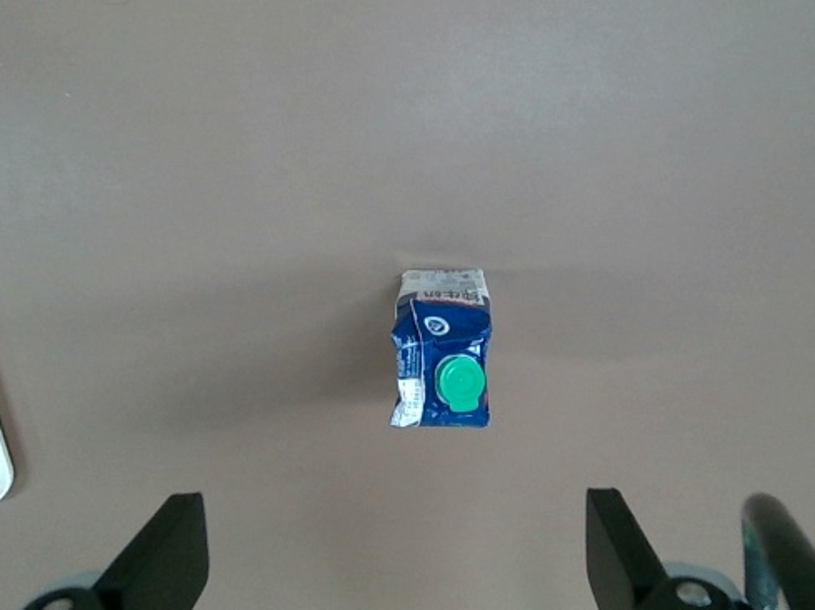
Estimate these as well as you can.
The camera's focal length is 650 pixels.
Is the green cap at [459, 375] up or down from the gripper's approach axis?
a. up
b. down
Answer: b
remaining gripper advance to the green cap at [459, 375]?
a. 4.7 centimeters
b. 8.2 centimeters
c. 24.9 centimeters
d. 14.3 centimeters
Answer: c
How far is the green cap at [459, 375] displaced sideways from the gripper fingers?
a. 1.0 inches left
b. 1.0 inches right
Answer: b
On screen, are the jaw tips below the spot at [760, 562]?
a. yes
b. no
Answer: b
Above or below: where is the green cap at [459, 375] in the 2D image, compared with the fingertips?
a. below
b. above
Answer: b
